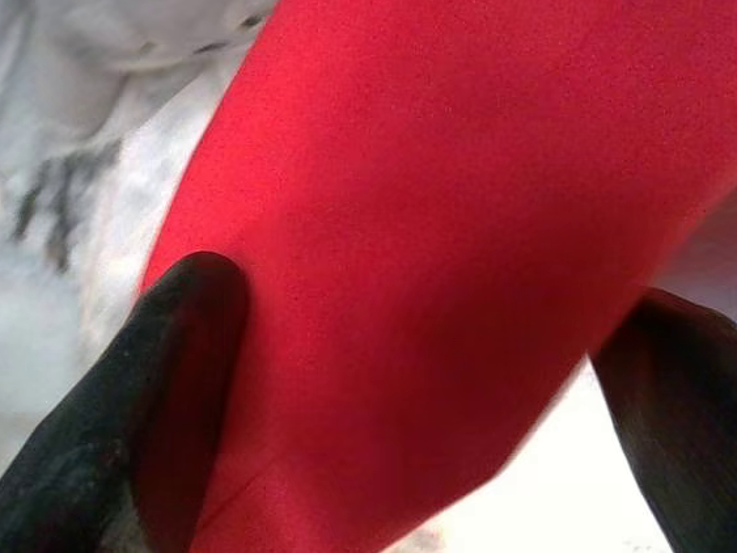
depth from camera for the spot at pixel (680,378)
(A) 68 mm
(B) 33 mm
A
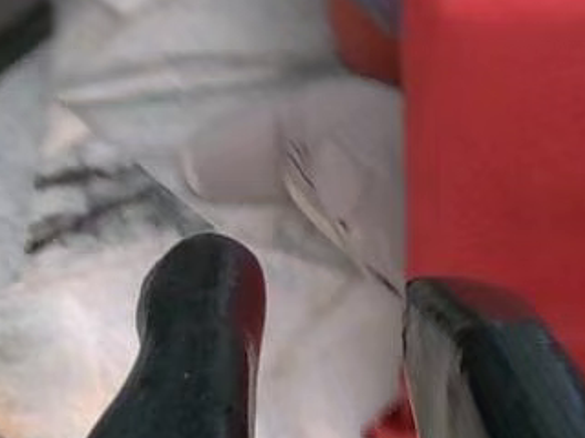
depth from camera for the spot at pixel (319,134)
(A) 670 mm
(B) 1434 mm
A
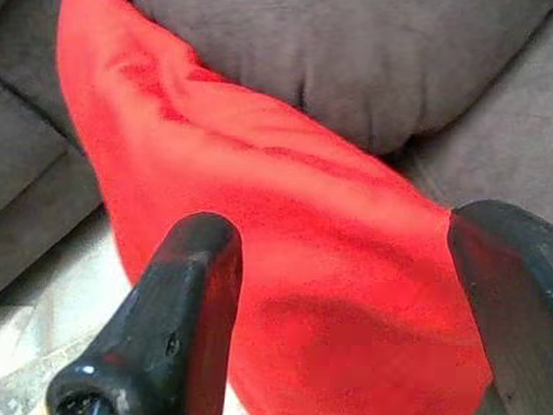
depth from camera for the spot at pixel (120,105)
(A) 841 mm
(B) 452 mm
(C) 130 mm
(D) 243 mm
D
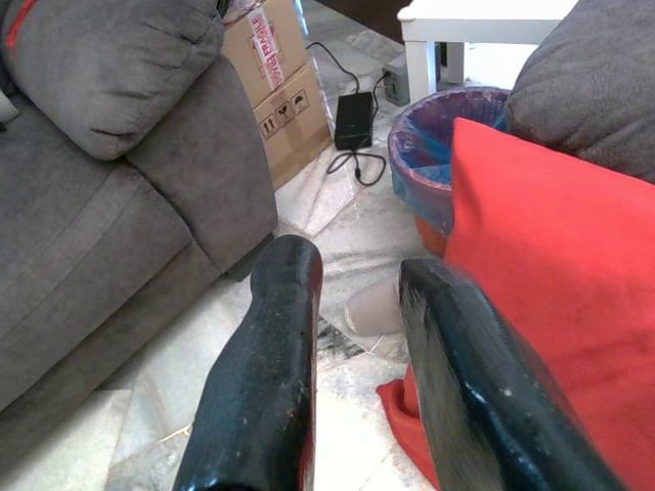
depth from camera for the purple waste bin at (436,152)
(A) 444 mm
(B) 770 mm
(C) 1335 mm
B
